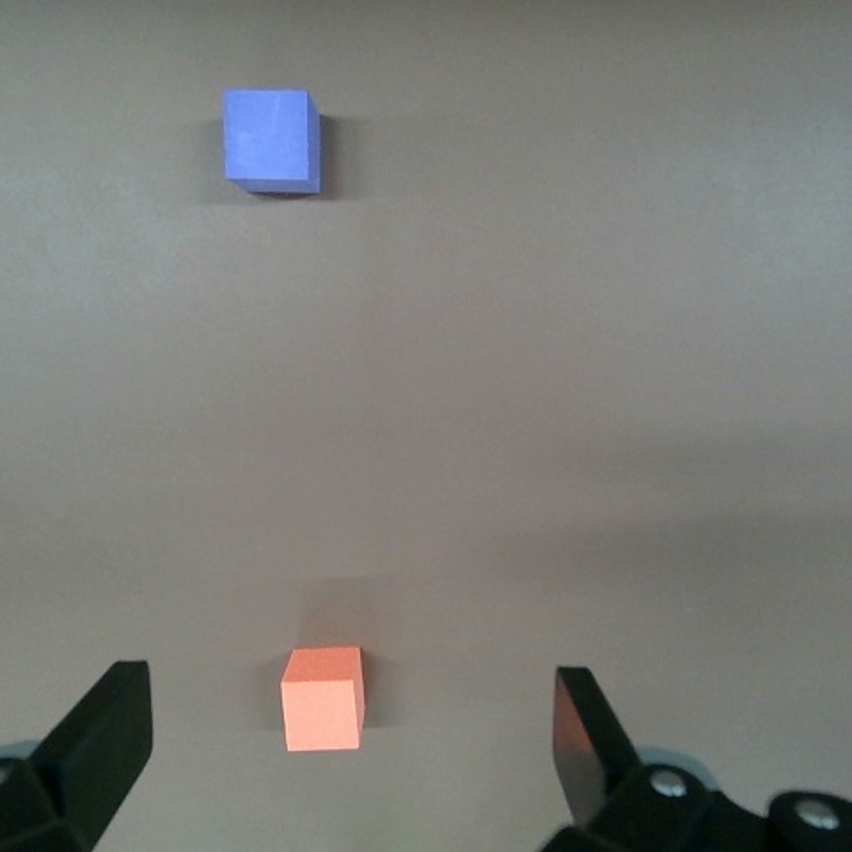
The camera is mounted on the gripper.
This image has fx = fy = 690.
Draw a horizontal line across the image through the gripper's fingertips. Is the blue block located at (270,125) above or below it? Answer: above
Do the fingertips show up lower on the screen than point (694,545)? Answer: yes
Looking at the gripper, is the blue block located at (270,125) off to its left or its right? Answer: left
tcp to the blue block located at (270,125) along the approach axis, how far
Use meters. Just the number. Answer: 0.342
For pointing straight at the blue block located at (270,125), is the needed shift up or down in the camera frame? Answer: up
